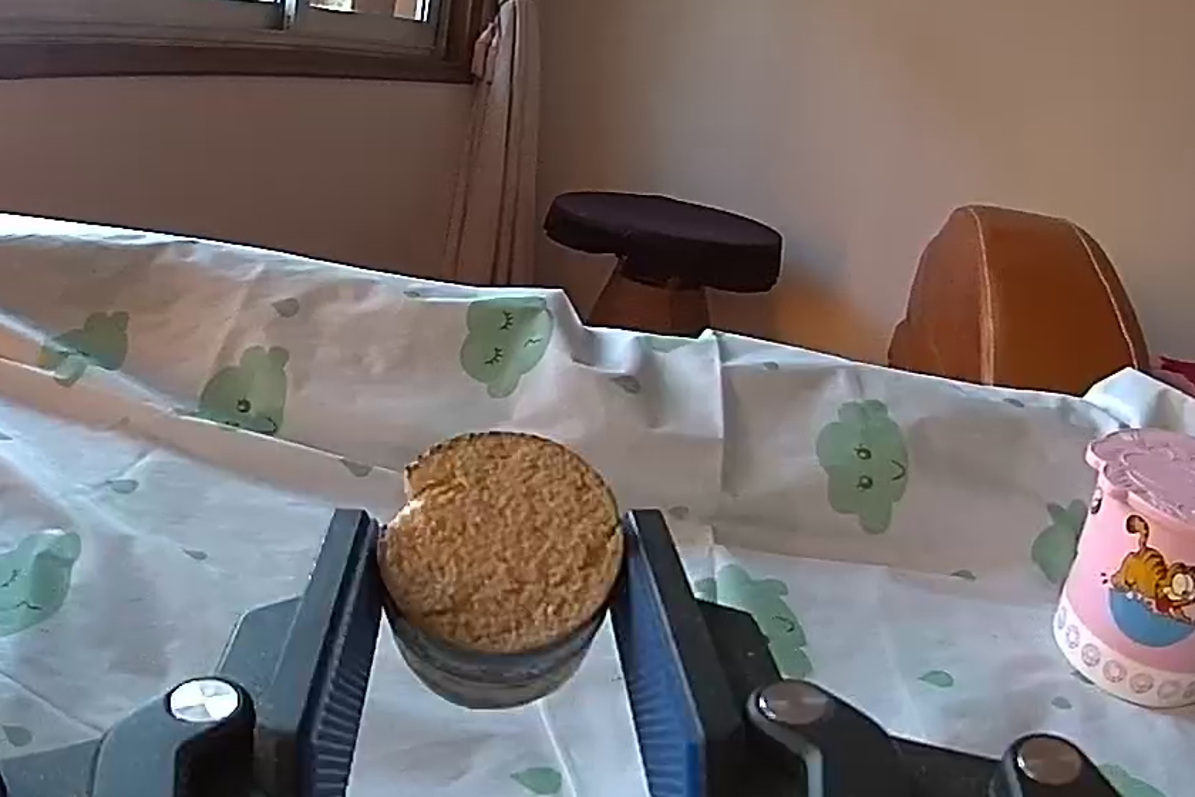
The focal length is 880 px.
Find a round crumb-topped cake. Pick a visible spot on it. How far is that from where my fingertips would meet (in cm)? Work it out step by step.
Where the fingertips would meet: pixel (494, 549), depth ≈ 12.9 cm
Round crumb-topped cake: pixel (501, 561), depth ≈ 10.8 cm
Forward = object depth − fingertip depth = 10.8 − 12.9 = -2.1 cm
Right of the fingertips ≈ 0.1 cm
Down from the fingertips ≈ -0.5 cm
Distance = √(forward² + right² + down²) = √((-2.1)² + 0.1² + (-0.5)²) = 2.2 cm
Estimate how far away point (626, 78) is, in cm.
251.4
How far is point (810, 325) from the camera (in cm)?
237.4
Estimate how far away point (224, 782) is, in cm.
7.1
